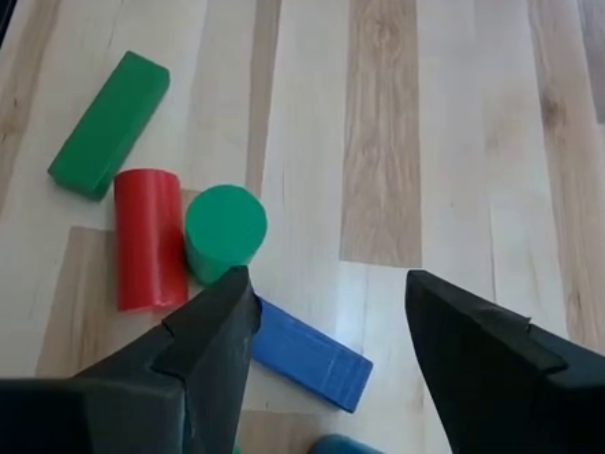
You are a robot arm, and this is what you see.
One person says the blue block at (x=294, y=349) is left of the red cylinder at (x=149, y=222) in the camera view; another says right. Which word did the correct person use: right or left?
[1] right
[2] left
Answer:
[1]
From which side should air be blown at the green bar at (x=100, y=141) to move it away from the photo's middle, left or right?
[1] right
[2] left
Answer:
[1]
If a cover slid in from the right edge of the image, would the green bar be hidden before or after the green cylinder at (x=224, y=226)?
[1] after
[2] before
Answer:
[1]
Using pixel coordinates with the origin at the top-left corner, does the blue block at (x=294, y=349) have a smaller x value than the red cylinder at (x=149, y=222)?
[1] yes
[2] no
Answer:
[2]
